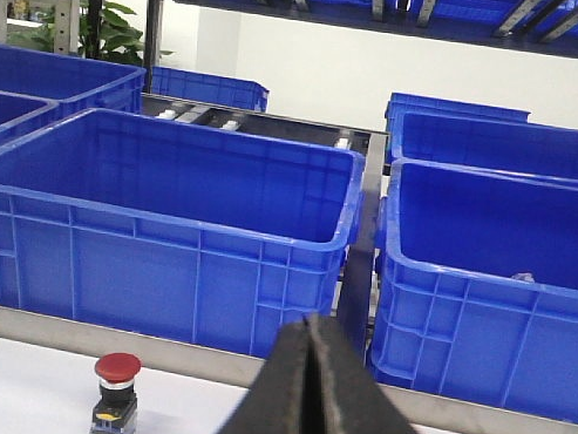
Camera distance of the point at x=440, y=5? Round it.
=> Approximately 208 centimetres
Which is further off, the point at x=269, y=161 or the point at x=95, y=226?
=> The point at x=269, y=161
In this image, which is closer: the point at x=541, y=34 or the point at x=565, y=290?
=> The point at x=565, y=290
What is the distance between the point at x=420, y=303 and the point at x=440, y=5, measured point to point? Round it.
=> Approximately 177 centimetres
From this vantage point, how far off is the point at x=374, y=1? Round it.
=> Approximately 208 centimetres
